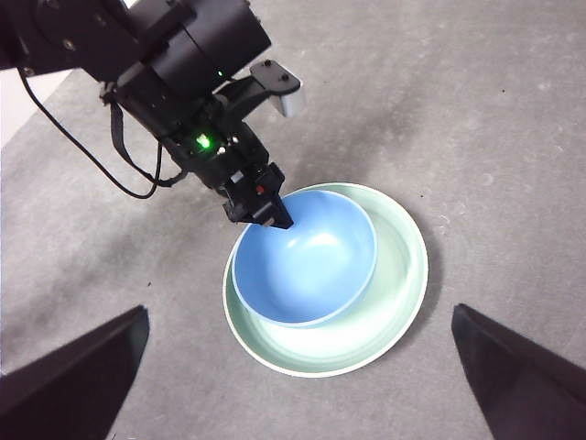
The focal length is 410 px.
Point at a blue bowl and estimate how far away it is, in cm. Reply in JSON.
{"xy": [298, 275], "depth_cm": 42.1}
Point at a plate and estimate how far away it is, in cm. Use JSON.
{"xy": [332, 348], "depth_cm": 37.4}
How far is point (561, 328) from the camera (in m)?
0.327
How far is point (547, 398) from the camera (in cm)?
8.2
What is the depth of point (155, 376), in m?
0.412
